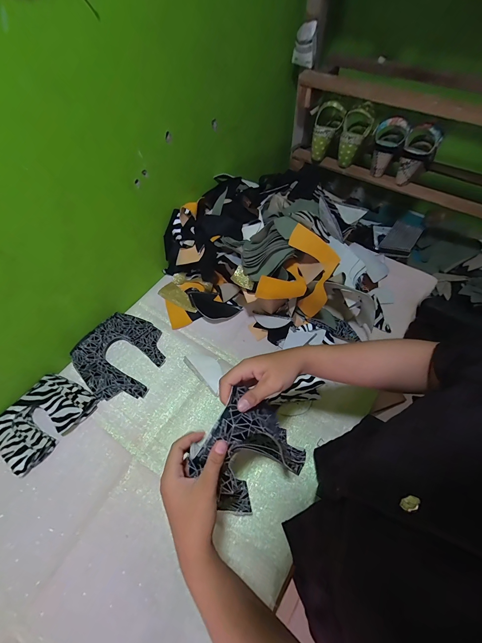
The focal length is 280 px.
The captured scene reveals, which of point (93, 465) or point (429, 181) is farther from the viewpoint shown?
point (429, 181)

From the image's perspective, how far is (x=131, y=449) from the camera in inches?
21.72

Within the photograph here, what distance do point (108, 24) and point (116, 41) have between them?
19 mm

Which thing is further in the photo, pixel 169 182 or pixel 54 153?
pixel 169 182

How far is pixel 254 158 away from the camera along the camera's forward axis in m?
0.79

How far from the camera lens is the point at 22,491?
0.52m

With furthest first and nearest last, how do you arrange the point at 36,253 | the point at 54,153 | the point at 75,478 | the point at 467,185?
1. the point at 467,185
2. the point at 75,478
3. the point at 36,253
4. the point at 54,153

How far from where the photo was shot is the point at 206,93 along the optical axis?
0.61 meters

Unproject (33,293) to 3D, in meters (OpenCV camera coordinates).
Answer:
(-0.367, -0.049, 0.494)

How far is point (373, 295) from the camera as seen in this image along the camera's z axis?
2.369ft

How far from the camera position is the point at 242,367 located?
357 mm

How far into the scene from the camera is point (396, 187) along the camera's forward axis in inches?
31.46

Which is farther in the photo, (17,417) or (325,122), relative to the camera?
(325,122)

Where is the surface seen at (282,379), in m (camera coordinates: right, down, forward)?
(0.053, 0.073, 0.356)

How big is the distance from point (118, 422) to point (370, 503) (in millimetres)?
506

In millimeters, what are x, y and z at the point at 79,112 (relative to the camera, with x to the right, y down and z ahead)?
(-246, -317, 424)

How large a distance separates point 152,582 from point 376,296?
740 mm

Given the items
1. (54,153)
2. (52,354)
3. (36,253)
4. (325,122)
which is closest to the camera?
(54,153)

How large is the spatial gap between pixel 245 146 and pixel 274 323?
1.604 feet

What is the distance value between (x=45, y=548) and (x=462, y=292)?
1.20 meters

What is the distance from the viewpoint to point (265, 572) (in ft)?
1.48

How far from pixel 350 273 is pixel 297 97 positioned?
60.2cm

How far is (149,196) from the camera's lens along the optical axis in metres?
0.61
